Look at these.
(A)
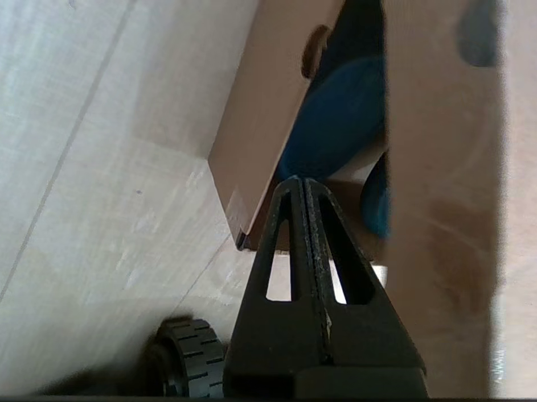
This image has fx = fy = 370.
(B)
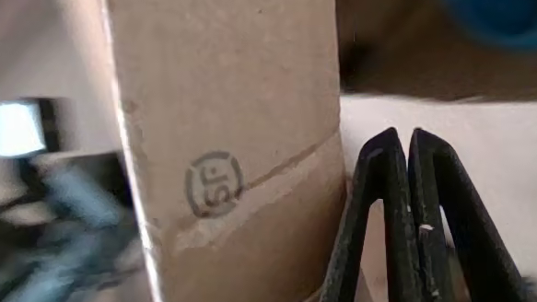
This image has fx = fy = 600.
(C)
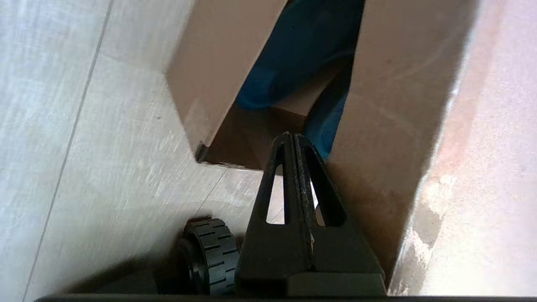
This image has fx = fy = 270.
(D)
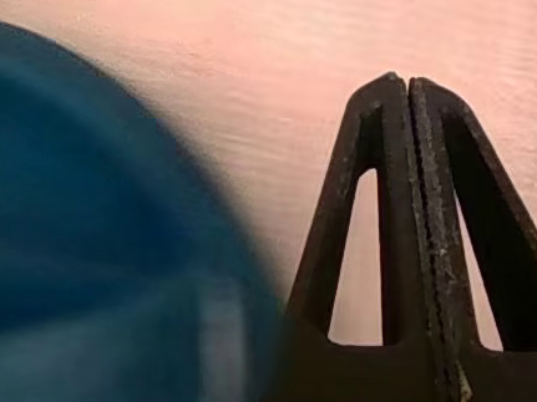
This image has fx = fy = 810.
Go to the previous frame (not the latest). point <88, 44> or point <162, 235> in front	point <88, 44>
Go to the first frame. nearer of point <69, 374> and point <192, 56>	point <192, 56>
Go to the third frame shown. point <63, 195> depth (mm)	313
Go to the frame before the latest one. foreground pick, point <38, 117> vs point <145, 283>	point <38, 117>
